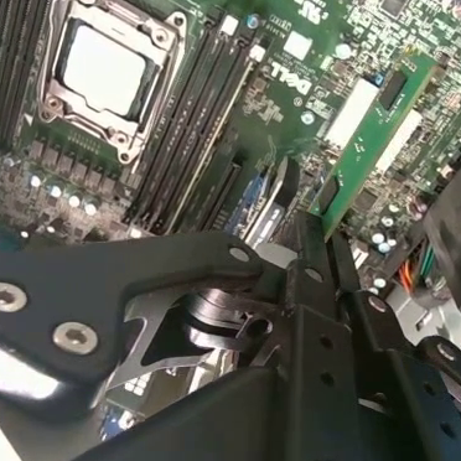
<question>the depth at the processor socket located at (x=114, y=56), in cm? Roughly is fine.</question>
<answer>29</answer>
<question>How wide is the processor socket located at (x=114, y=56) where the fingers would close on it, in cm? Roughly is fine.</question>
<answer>8</answer>
